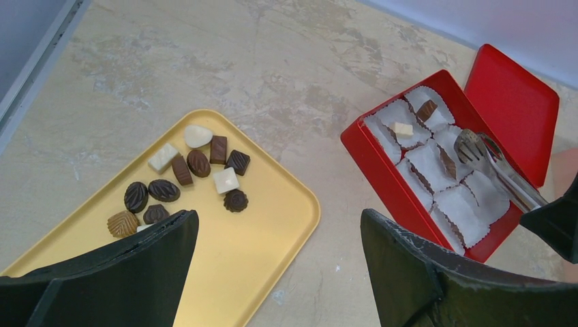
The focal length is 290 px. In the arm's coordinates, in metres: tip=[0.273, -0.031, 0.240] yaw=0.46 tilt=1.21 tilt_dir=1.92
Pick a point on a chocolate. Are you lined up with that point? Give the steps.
Chocolate: at (137, 192)
Spot straight below the gripper: (236, 251)
Error right in the picture: about -0.116 m
Error up in the picture: about 0.060 m
Picture right, in the arm's axes = (cos(yaw), sin(yaw)) = (cos(0.46), sin(0.46)) = (0.896, 0.444)
Picture up, in the arm's axes = (-sin(yaw), cos(yaw)) = (-0.444, 0.896)
Move = error right * picture right + error up * picture up = -0.116 * (0.896, 0.444) + 0.060 * (-0.444, 0.896) = (-0.131, 0.002) m
New position = tip + move = (0.273, -0.031) + (-0.131, 0.002) = (0.142, -0.029) m
Length of the move = sqrt((-0.131)^2 + 0.002^2) = 0.131 m
Lined up (within 0.02 m)? 0.131 >= 0.02, so no
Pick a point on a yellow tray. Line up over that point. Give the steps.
Yellow tray: at (251, 241)
Spot straight below the gripper: (236, 251)
Error right in the picture: about 0.018 m
Error up in the picture: about 0.011 m
Picture right, in the arm's axes = (cos(yaw), sin(yaw)) = (cos(0.46), sin(0.46)) = (0.896, 0.444)
Picture up, in the arm's axes = (-sin(yaw), cos(yaw)) = (-0.444, 0.896)
Move = error right * picture right + error up * picture up = 0.018 * (0.896, 0.444) + 0.011 * (-0.444, 0.896) = (0.011, 0.018) m
New position = tip + move = (0.273, -0.031) + (0.011, 0.018) = (0.284, -0.013) m
Length of the move = sqrt(0.011^2 + 0.018^2) = 0.021 m
Lined up already (within 0.02 m)? 0.021 >= 0.02, so no
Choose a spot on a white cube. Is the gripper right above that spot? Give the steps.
White cube: at (225, 177)
Spot straight below the gripper: (236, 251)
Error right in the picture: about -0.020 m
Error up in the picture: about 0.084 m
Picture right, in the arm's axes = (cos(yaw), sin(yaw)) = (cos(0.46), sin(0.46)) = (0.896, 0.444)
Picture up, in the arm's axes = (-sin(yaw), cos(yaw)) = (-0.444, 0.896)
Move = error right * picture right + error up * picture up = -0.020 * (0.896, 0.444) + 0.084 * (-0.444, 0.896) = (-0.055, 0.066) m
New position = tip + move = (0.273, -0.031) + (-0.055, 0.066) = (0.218, 0.035) m
Length of the move = sqrt((-0.055)^2 + 0.066^2) = 0.086 m
Lined up (within 0.02 m)? 0.086 >= 0.02, so no
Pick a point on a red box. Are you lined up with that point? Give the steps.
Red box: at (396, 194)
Spot straight below the gripper: (236, 251)
Error right in the picture: about 0.205 m
Error up in the picture: about 0.075 m
Picture right, in the arm's axes = (cos(yaw), sin(yaw)) = (cos(0.46), sin(0.46)) = (0.896, 0.444)
Picture up, in the arm's axes = (-sin(yaw), cos(yaw)) = (-0.444, 0.896)
Move = error right * picture right + error up * picture up = 0.205 * (0.896, 0.444) + 0.075 * (-0.444, 0.896) = (0.150, 0.158) m
New position = tip + move = (0.273, -0.031) + (0.150, 0.158) = (0.423, 0.127) m
Length of the move = sqrt(0.150^2 + 0.158^2) = 0.218 m
Lined up (within 0.02 m)? 0.218 >= 0.02, so no
